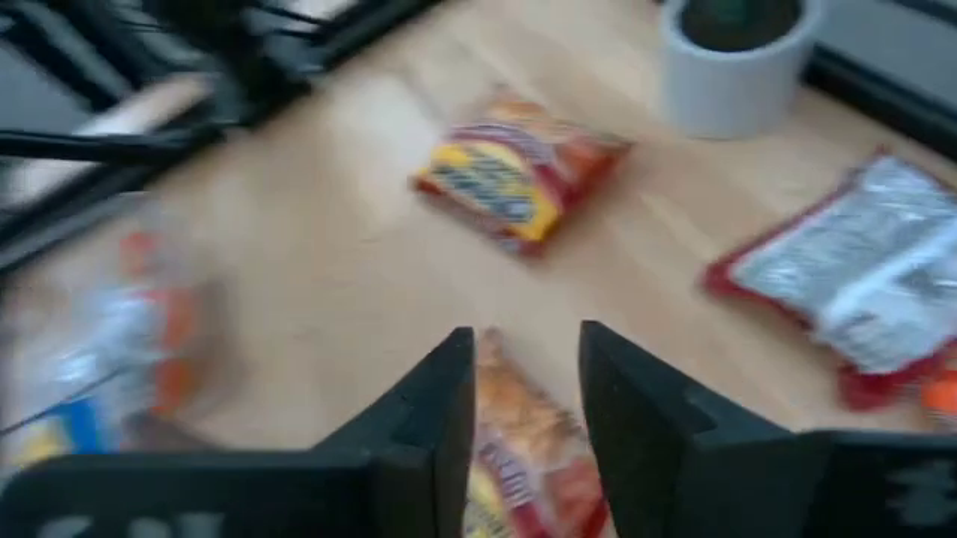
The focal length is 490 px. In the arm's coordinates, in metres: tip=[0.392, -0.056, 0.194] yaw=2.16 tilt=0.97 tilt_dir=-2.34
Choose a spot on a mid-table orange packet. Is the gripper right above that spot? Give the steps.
Mid-table orange packet: at (522, 440)
Where the gripper would land: (601, 488)
Gap right in the image ≈ -0.037 m
Gap up in the image ≈ 0.021 m
Image right, in the arm's axes = (cos(yaw), sin(yaw)) = (cos(2.16), sin(2.16)) = (-0.556, 0.831)
Image up, in the arm's axes = (-sin(yaw), cos(yaw)) = (-0.831, -0.556)
Move = gap right × image right + gap up × image up = -0.037 × (-0.556, 0.831) + 0.021 × (-0.831, -0.556) = (0.003, -0.042) m
Goal = tip + move = (0.392, -0.056) + (0.003, -0.042) = (0.395, -0.098) m
Length of the move = √(0.003² + (-0.042)²) = 0.042 m
Lined up (within 0.02 m)? 0.042 ≥ 0.02, so no
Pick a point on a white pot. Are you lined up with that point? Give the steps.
White pot: at (742, 60)
Where the gripper would land: (601, 488)
Gap right in the image ≈ 0.126 m
Gap up in the image ≈ 0.232 m
Image right, in the arm's axes = (cos(yaw), sin(yaw)) = (cos(2.16), sin(2.16)) = (-0.556, 0.831)
Image up, in the arm's axes = (-sin(yaw), cos(yaw)) = (-0.831, -0.556)
Move = gap right × image right + gap up × image up = 0.126 × (-0.556, 0.831) + 0.232 × (-0.831, -0.556) = (-0.263, -0.024) m
Goal = tip + move = (0.392, -0.056) + (-0.263, -0.024) = (0.129, -0.080) m
Length of the move = √((-0.263)² + (-0.024)²) = 0.264 m
Lined up (within 0.02 m)? 0.264 ≥ 0.02, so no
